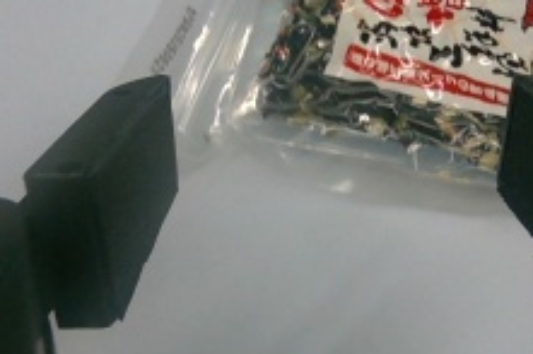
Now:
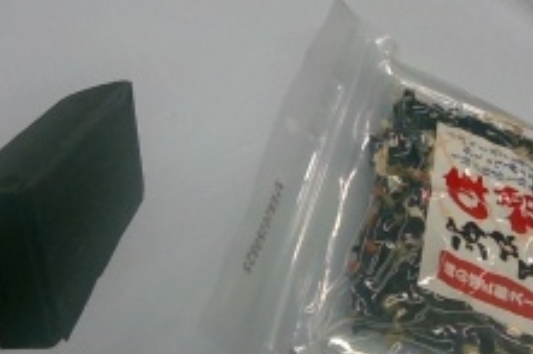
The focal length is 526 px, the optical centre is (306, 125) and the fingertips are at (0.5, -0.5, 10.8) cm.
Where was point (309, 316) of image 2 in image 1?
[221, 107]
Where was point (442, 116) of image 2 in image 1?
out of view
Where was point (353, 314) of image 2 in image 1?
[263, 103]
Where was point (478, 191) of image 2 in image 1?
out of view
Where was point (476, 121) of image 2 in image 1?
out of view
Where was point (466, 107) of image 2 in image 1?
out of view
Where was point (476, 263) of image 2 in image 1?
[385, 52]
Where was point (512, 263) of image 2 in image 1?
[424, 49]
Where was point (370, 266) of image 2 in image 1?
[281, 66]
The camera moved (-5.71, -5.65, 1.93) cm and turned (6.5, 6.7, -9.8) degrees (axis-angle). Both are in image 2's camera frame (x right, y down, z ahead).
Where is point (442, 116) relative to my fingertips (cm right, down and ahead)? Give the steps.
Same point in image 1: out of view, so can't triangulate
Depth by eye ≈ 26.8 cm
Right of the camera = (x − centre x) × depth ÷ focal length = (442 − 306) × 26.8 ÷ 526 = 6.9 cm
Down from the camera = (y − centre y) × depth ÷ focal length = (116 − 125) × 26.8 ÷ 526 = -0.5 cm
From the fingertips = (right, down, depth) − fingertips = (6.9, -0.5, 26.8) − (0.5, -0.5, 10.8) = (6.4, 0.0, 16.0) cm
Between the fingers? no
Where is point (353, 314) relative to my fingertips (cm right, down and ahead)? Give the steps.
Same point in image 1: (263, 103)
Lens distortion: small
Corrected for the turn = (263, 103) rotated by (-6.5, -6.7, 9.8) degrees = (200, 150)
Shift in y = 150 − 314 = -164 px
Pixels from centre = 150 − 125 = 25 px
Depth = (focal length × move down − pixels from centre × move ahead) ÷ shift = (526 × (-5.65) − 25 × 1.93) ÷ (-164) = (-2971.9 − 48.25) ÷ (-164) = -3020.15 ÷ (-164) = 18.4 cm
Right of the camera = (x − centre x) × depth ÷ focal length = (353 − 306) × 18.4 ÷ 526 = 1.6 cm
Down from the camera = (y − centre y) × depth ÷ focal length = (314 − 125) × 18.4 ÷ 526 = 6.6 cm
From the fingertips = (right, down, depth) − fingertips = (1.6, 6.6, 18.4) − (0.5, -0.5, 10.8) = (1.1, 7.1, 7.6) cm
Between the fingers? no
